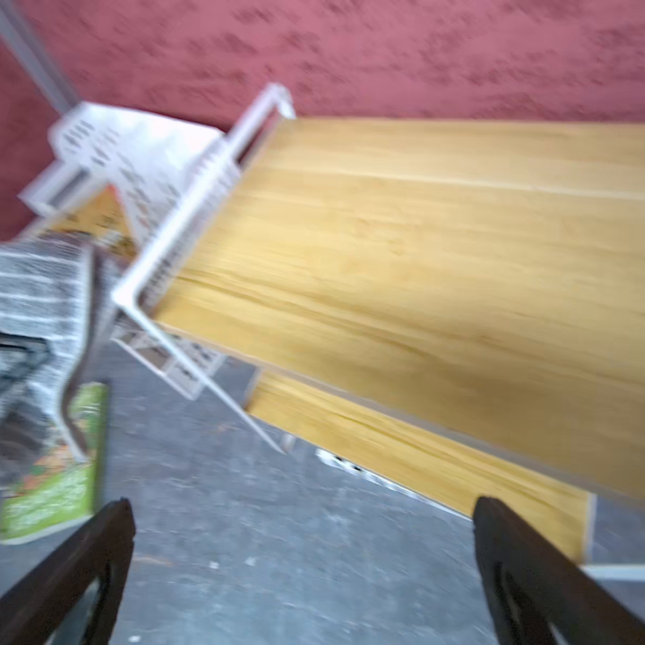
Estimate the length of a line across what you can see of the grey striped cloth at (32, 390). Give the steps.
Actual size ≈ 16.0 cm
Opposite edges: (21, 476), (54, 236)
Apparent size = √((54 - 21)² + (476 - 236)²) = 242 px
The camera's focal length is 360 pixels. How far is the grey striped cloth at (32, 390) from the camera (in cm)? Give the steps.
Distance = focal length · actual size / apparent size = 360 · 16.0 / 242 = 23.8 cm
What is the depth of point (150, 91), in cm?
60.0
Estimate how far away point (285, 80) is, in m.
0.488
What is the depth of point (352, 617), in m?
0.391
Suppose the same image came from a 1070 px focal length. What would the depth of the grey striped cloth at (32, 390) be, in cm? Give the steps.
Distance = focal length · actual size / apparent size = 1070 · 16.0 / 242 = 70.7 cm
